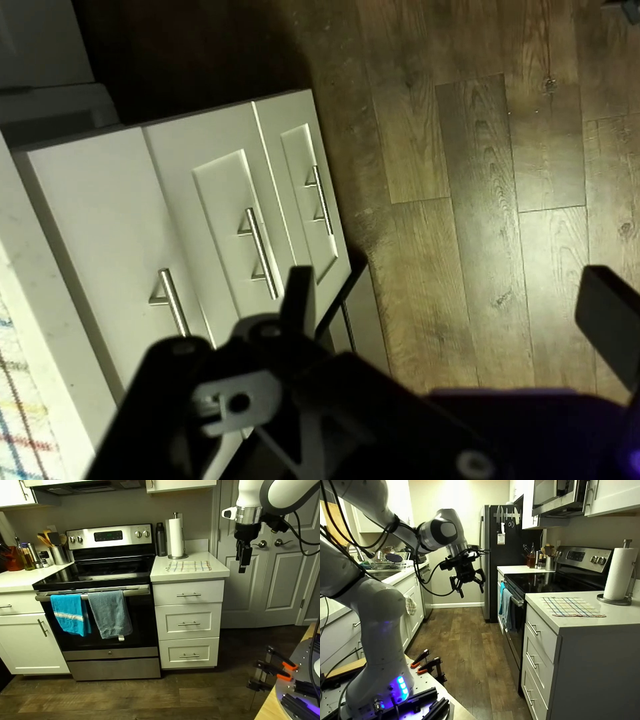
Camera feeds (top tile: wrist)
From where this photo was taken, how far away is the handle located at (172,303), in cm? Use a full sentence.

The distance from the camera to the handle located at (172,303) is 55.6 cm.

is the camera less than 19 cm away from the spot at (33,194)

no

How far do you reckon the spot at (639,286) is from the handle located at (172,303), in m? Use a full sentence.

The Euclidean distance from the spot at (639,286) to the handle located at (172,303) measures 1.123 m.

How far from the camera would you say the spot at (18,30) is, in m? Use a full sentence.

From the lens, the spot at (18,30) is about 1.222 m away.

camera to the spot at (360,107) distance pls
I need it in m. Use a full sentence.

Measured from the camera, the spot at (360,107) is 1.214 m away.

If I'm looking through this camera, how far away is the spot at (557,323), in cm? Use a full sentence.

The spot at (557,323) lies at roughly 125.3 cm from the camera.

